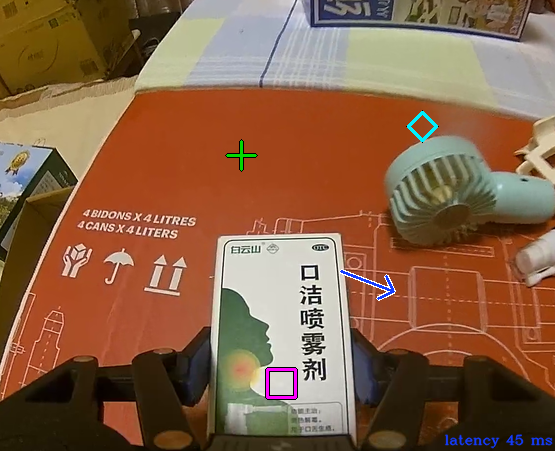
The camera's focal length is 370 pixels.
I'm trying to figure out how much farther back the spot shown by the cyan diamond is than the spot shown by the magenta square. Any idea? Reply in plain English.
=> The gap is 15.2 cm.
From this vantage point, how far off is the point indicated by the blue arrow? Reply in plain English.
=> The camera is 19.6 cm from the point indicated by the blue arrow.
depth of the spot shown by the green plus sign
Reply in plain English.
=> Roughly 26.4 cm.
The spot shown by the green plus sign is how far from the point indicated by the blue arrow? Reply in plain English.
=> Best guess: 14.4 cm.
